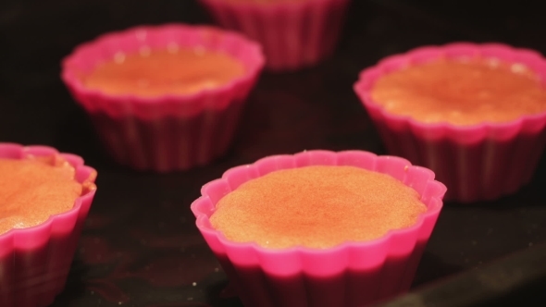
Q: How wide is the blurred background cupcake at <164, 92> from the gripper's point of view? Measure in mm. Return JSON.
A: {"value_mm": 60}
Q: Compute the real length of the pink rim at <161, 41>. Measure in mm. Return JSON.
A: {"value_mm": 73}
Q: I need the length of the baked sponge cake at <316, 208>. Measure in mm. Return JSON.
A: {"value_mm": 57}
